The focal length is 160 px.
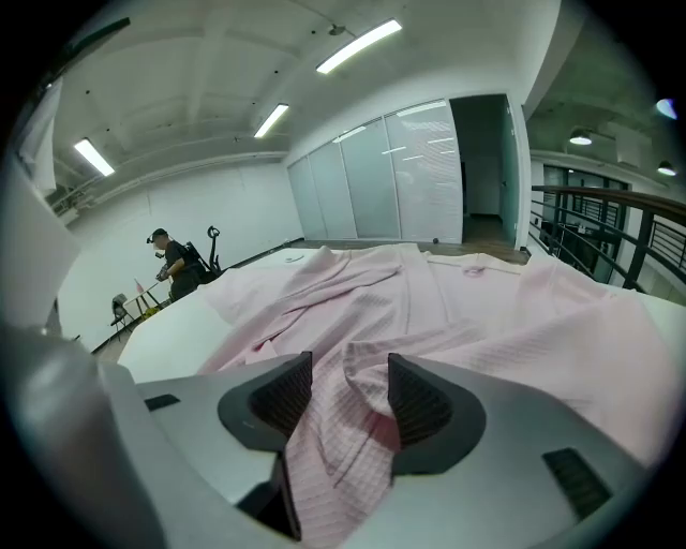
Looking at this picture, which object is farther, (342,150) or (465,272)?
(342,150)

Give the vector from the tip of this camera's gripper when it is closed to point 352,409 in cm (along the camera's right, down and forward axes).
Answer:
(0.9, 3.5, -1.9)

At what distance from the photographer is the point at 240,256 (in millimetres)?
3793

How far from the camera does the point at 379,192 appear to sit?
2.832 m

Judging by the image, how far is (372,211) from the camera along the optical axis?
3119 millimetres

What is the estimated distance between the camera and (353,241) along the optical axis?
362.1cm

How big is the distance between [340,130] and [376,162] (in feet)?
3.628

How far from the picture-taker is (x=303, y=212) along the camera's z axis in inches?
174.16

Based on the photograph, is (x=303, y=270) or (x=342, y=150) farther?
(x=342, y=150)

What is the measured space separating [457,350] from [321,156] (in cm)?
423.0

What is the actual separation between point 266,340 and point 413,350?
0.146m

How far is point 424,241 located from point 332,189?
233.6 centimetres

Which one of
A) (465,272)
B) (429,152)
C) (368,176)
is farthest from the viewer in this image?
(368,176)

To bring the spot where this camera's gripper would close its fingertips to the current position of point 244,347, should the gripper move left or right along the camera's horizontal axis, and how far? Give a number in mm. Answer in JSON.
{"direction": "left", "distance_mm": 108}

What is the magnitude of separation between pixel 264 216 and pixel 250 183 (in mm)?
956

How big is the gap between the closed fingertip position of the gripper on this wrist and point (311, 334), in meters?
0.057

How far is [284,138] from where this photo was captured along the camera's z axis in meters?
3.507

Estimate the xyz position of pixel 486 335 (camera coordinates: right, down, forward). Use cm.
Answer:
(11.8, 5.2, 10.9)

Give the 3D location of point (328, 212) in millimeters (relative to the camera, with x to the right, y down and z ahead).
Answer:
(-509, -1553, 3854)

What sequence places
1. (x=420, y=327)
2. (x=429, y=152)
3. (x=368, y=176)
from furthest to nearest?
(x=368, y=176) > (x=429, y=152) > (x=420, y=327)

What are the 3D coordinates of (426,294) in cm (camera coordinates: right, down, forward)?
(9.1, 2.3, 17.9)

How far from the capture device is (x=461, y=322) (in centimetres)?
13.1

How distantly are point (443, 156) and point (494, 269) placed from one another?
2.760m

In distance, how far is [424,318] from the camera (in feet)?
0.478

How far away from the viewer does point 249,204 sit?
366.8 cm

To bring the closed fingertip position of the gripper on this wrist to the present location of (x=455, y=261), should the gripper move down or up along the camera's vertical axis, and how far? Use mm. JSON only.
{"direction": "up", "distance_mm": 75}

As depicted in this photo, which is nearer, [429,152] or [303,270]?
[303,270]
